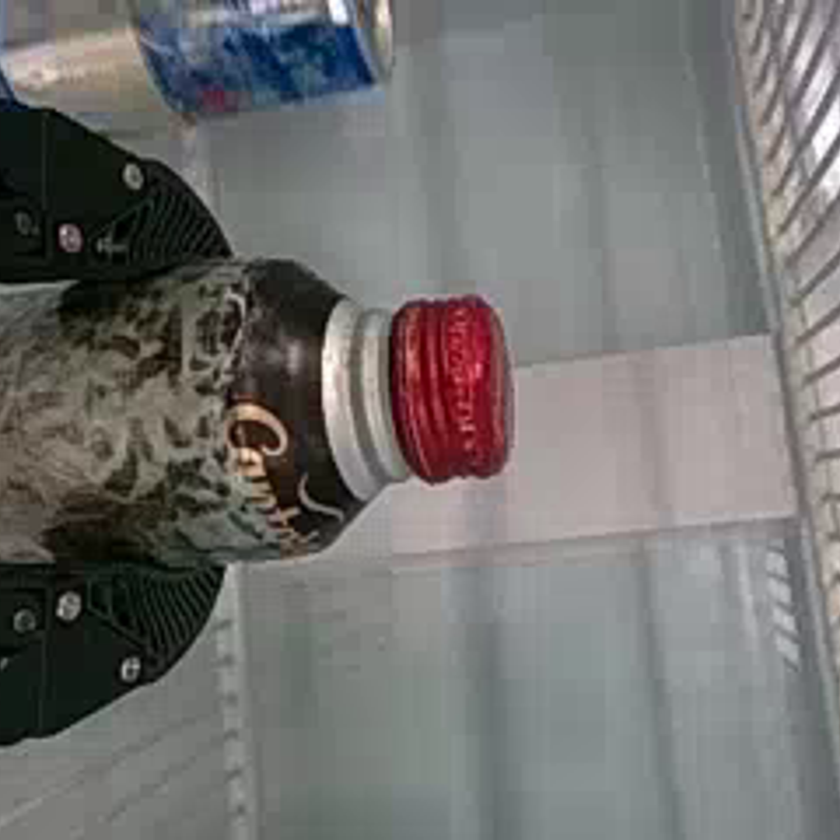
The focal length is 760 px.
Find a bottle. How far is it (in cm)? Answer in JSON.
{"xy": [169, 421], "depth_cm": 12.4}
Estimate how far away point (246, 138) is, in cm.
41.2
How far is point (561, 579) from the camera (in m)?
0.365
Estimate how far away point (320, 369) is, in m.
0.124
